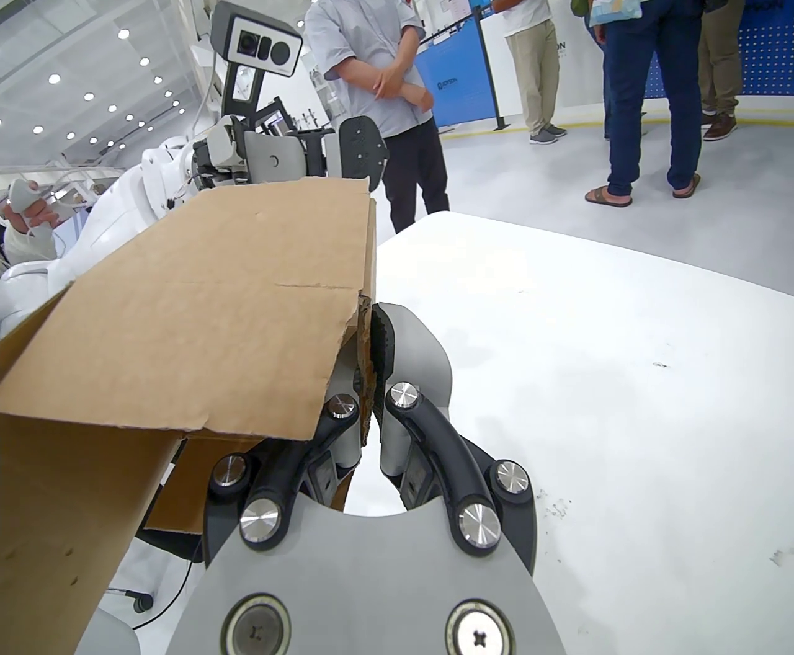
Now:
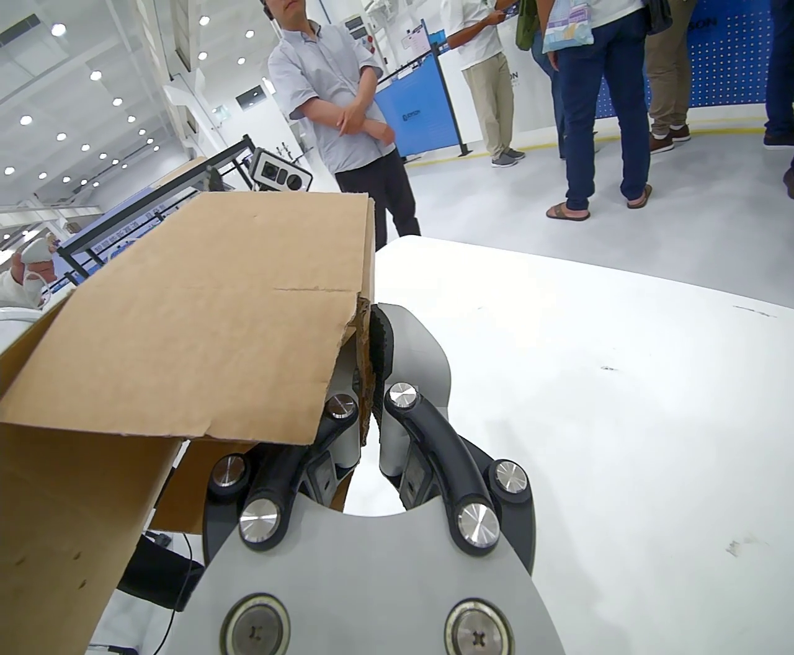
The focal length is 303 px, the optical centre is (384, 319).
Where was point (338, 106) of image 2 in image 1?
[375, 67]
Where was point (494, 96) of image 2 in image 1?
[538, 66]
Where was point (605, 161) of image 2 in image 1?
[652, 145]
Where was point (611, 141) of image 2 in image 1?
[661, 123]
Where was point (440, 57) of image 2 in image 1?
[483, 21]
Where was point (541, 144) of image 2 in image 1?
[585, 121]
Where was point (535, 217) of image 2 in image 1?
[574, 199]
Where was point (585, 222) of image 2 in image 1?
[627, 208]
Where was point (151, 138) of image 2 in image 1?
[176, 100]
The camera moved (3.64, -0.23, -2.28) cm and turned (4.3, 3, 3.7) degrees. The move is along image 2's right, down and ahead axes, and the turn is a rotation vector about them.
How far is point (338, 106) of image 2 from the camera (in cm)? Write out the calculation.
Same point in image 1: (375, 67)
Lens distortion: too large to triangulate
Estimated depth: about 110.8 cm
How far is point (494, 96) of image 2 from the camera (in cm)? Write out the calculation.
Same point in image 1: (538, 66)
Lens distortion: too large to triangulate
Estimated depth: about 245.0 cm
